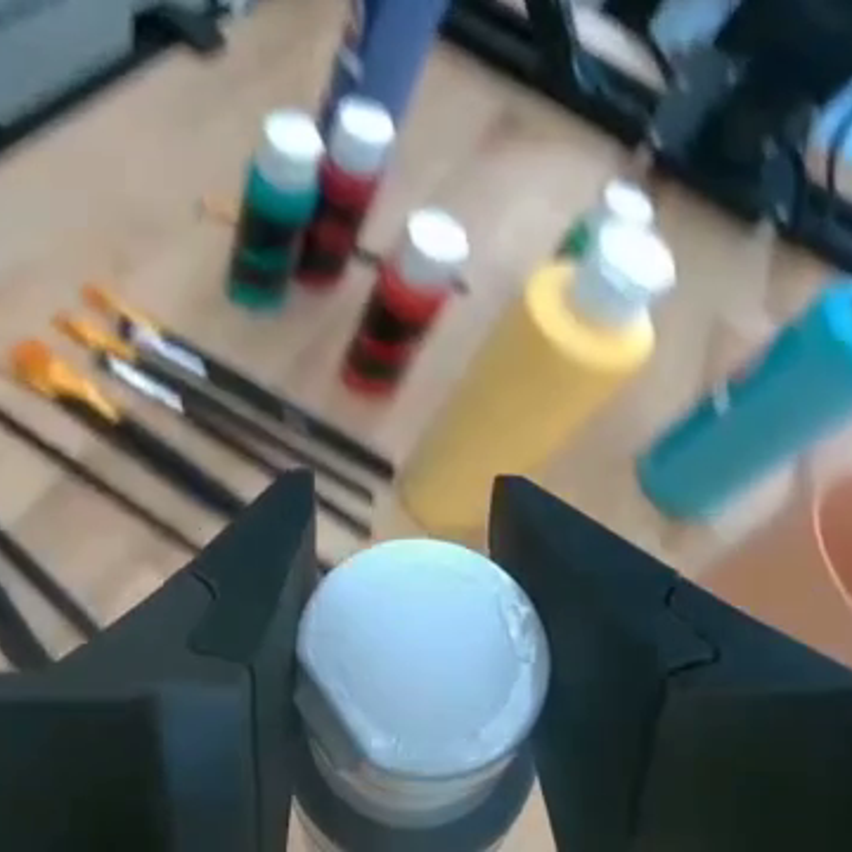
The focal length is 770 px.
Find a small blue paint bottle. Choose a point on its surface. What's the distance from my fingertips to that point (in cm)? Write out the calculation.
Where the fingertips would meet: pixel (421, 560), depth: about 10.9 cm
Small blue paint bottle: pixel (275, 214), depth: about 35.4 cm
Forward = object depth - fingertip depth = 35.4 - 10.9 = 24.5 cm
Right of the fingertips: about -4.3 cm
Down from the fingertips: about -11.8 cm
Straight-line distance = sqrt(forward^2 + right^2 + down^2) = sqrt(24.5^2 + (-4.3)^2 + (-11.8)^2) = 27.5 cm
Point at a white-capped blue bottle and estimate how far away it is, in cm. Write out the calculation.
Position in the image: (843, 353)
Edges: (772, 342), (831, 431)
Size in pixels = sqrt((831 - 772)^2 + (431 - 342)^2) = 107 px
Physical size: about 4.5 cm
Distance = focal length * physical size / size in pixels = 770 * 4.5 / 107 = 32.4 cm
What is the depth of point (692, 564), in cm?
39.4
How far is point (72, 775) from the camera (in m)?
0.034
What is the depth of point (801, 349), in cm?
31.7
